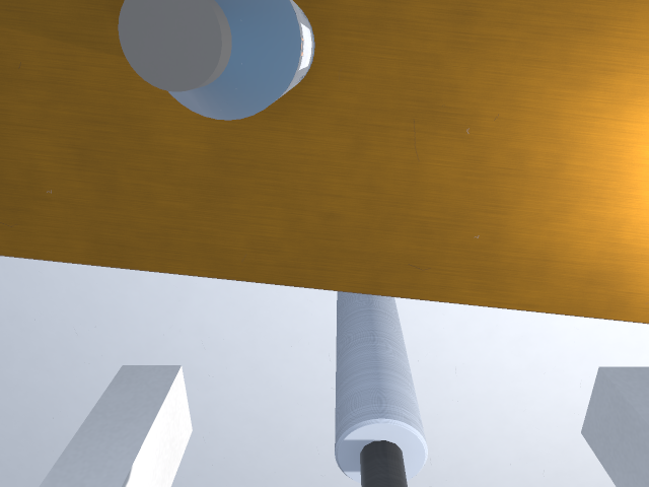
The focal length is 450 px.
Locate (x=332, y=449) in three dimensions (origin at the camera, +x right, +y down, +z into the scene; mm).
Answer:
(24, 645, 1395)

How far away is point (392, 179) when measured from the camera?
34.2 cm

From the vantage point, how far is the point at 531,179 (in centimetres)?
33.9

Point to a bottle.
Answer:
[203,46]

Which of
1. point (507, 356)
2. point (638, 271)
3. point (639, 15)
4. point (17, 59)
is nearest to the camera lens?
point (639, 15)

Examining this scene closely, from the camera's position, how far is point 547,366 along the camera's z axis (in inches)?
48.97

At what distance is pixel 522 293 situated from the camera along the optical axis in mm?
378

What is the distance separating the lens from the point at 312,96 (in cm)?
32.0

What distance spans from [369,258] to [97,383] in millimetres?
1251

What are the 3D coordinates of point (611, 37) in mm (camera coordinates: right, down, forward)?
(192, -138, 299)

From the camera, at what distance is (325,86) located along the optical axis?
1.041 feet

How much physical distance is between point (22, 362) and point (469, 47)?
147.4 centimetres

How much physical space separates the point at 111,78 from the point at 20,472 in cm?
168.7

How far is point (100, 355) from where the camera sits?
1279 millimetres

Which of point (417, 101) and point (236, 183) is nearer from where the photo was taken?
point (417, 101)

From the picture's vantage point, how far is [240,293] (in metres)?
1.18

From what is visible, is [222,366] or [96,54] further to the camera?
[222,366]

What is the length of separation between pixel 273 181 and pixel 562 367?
1.21 metres
